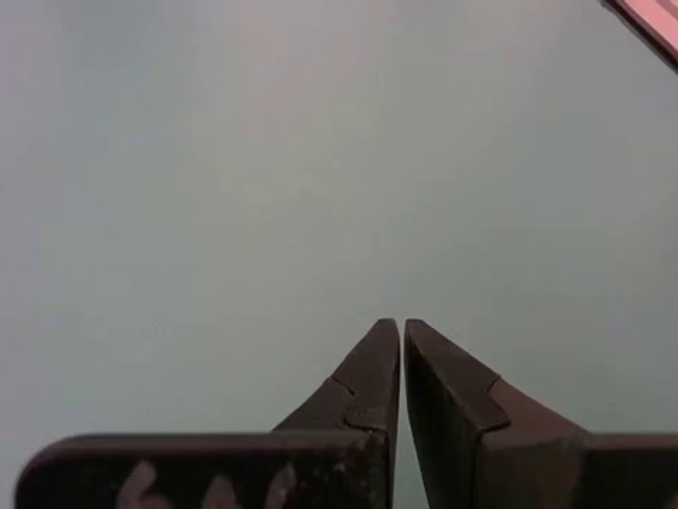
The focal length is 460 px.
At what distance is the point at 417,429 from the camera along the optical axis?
0.291 ft

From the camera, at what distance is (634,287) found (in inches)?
5.88

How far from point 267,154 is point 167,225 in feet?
0.156

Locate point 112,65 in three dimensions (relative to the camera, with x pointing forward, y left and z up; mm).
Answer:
(211, 102, 85)

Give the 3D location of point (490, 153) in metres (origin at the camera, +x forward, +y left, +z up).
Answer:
(0.186, -0.063, 0.042)

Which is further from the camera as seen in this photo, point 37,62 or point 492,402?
point 37,62

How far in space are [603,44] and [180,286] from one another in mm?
245

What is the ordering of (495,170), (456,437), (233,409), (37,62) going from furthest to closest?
(37,62)
(495,170)
(233,409)
(456,437)

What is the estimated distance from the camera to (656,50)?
23.1 centimetres

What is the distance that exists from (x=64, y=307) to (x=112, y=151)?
0.068 metres

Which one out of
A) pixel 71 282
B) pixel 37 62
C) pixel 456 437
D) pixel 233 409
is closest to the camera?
pixel 456 437

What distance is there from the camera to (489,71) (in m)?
0.220

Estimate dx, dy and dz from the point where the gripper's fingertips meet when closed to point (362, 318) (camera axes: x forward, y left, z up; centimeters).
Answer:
(3.2, 0.8, 0.0)

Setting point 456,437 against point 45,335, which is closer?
point 456,437

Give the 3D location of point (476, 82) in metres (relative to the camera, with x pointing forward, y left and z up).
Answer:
(0.214, -0.065, 0.081)

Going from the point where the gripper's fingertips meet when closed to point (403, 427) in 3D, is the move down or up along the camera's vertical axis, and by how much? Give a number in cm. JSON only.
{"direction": "down", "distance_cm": 2.5}

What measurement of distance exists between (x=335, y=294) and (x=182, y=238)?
0.055 m

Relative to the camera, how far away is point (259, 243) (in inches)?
6.13

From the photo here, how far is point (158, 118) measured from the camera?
0.191 meters

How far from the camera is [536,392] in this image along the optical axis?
0.128 m

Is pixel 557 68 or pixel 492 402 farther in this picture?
pixel 557 68

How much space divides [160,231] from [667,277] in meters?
0.175

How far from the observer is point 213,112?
0.195 metres

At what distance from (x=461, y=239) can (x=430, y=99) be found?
0.079 meters

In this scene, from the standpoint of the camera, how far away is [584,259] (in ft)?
0.510

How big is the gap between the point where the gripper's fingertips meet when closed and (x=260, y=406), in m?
0.045

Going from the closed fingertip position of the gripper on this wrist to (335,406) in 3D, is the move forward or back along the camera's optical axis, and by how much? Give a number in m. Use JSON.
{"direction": "back", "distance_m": 0.044}
